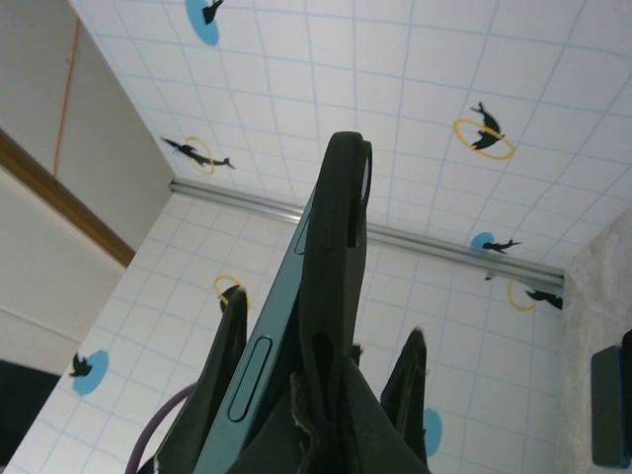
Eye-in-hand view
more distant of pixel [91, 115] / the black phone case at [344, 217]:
pixel [91, 115]
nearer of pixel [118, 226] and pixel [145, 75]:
pixel [145, 75]
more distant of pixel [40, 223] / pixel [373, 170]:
pixel [40, 223]
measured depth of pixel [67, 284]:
2.11 m
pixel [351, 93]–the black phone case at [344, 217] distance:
0.55 m
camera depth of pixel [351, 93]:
0.60 m
